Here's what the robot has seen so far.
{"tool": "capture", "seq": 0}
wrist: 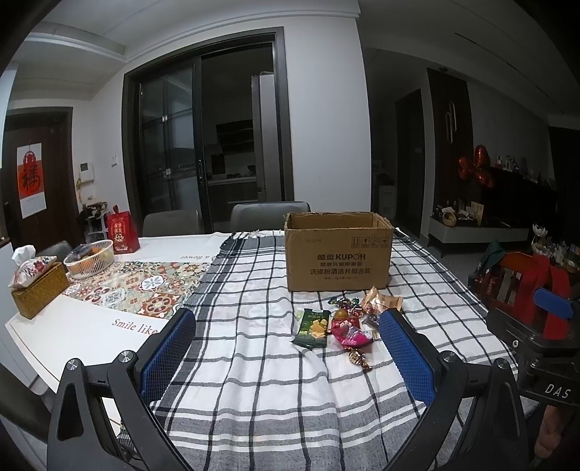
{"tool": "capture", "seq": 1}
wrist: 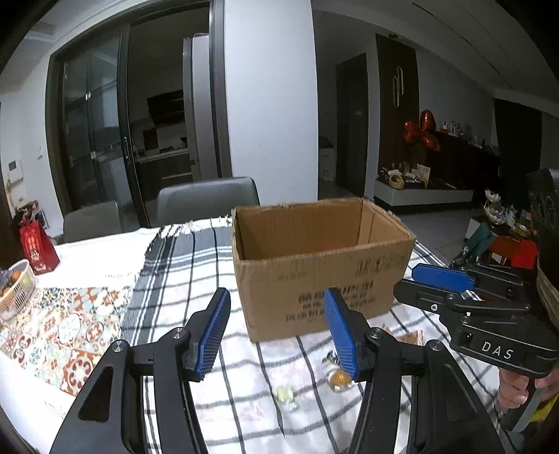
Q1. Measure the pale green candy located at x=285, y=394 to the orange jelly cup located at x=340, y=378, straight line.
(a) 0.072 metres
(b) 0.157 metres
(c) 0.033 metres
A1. a

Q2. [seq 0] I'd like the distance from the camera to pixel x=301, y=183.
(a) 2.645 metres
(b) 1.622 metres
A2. b

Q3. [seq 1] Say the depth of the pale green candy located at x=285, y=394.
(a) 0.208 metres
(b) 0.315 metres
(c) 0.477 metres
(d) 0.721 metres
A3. a

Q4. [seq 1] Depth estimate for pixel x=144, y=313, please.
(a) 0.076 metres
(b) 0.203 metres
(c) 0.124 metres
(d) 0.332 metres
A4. d

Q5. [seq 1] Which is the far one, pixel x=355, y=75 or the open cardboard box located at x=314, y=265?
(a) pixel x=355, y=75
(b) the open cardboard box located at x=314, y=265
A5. a

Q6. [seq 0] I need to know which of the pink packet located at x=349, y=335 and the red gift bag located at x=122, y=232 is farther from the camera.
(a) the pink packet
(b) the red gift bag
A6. b

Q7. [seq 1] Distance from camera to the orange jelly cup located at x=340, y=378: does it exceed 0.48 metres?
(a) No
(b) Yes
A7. a

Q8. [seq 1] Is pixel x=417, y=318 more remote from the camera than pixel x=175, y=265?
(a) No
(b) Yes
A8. a

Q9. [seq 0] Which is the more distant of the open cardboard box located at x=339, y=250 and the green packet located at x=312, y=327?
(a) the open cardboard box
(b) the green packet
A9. a

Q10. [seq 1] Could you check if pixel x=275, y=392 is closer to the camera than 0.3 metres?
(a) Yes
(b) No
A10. a

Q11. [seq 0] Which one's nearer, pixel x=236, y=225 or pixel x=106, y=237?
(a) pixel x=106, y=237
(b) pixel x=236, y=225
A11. b

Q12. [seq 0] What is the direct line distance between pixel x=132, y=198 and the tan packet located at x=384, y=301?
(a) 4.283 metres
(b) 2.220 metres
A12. b

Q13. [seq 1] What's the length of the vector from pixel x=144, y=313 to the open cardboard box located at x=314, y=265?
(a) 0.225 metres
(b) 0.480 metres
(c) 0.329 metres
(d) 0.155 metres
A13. c

